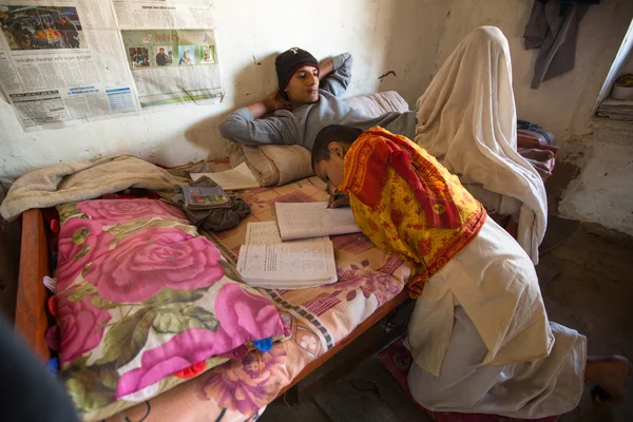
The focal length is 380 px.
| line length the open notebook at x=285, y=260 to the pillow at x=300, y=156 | 0.59 meters. |
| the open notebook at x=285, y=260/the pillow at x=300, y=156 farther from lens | The pillow. |
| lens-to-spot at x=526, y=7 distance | 1.98 meters. |
